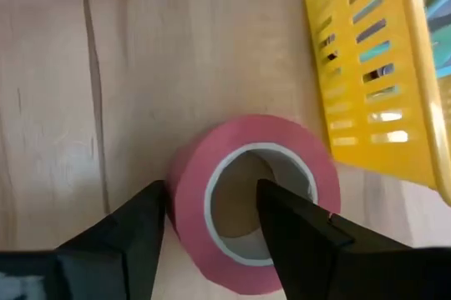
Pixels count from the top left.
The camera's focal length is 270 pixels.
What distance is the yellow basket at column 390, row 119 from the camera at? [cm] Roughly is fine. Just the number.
9
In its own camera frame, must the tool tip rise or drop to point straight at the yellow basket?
up
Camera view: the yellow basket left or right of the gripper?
right
